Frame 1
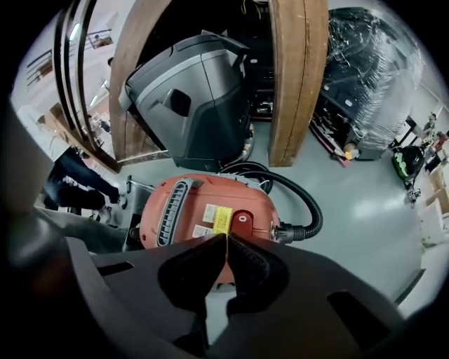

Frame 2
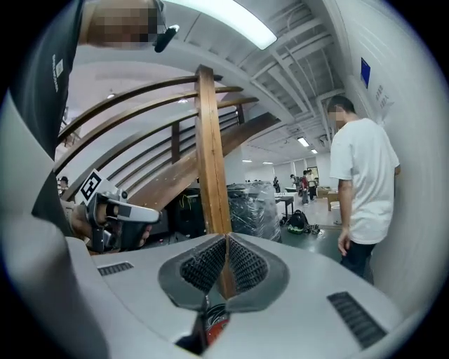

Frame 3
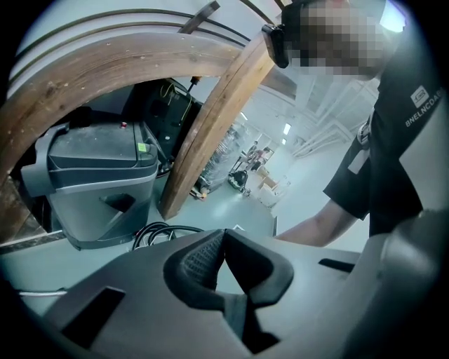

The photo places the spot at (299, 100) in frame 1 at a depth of 11.6 in.
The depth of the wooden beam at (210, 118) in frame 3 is 21.1 in.
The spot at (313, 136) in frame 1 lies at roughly 29.0 in from the camera.
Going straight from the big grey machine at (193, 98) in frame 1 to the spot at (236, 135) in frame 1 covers 10.8 in.
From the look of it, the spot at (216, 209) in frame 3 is 59.6 in from the camera.
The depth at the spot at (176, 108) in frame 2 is 80.0 in.
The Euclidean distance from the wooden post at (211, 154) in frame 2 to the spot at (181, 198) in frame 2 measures 26.7 in.
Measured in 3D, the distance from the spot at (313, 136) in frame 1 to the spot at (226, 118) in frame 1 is 33.0 in.
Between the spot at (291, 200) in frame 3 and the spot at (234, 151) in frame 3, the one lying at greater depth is the spot at (291, 200) in frame 3.
